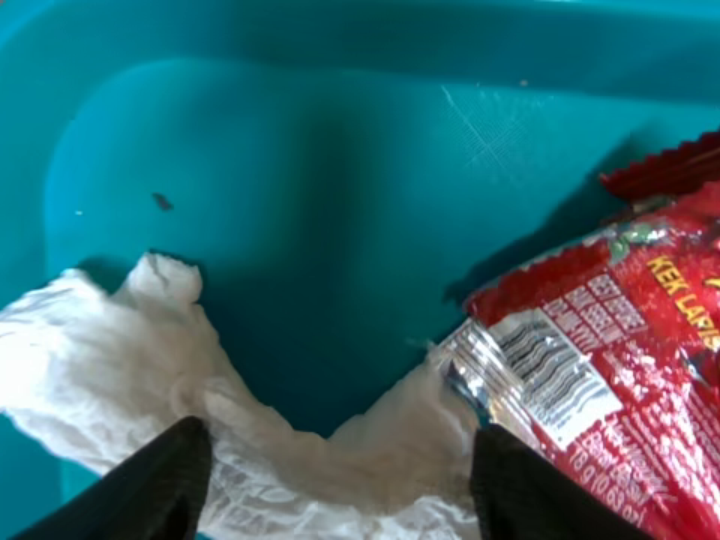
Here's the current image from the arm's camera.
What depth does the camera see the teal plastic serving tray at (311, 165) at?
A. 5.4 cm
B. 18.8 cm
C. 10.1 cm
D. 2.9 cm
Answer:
C.
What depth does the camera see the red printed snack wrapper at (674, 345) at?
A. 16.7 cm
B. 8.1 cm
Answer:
B.
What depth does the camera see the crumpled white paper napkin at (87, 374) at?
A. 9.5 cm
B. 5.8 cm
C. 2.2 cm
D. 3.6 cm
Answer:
A.
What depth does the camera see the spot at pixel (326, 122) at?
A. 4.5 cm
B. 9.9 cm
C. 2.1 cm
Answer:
B.
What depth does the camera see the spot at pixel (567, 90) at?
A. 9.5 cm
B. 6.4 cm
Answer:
A.
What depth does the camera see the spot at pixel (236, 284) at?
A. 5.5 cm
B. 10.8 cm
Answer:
B.
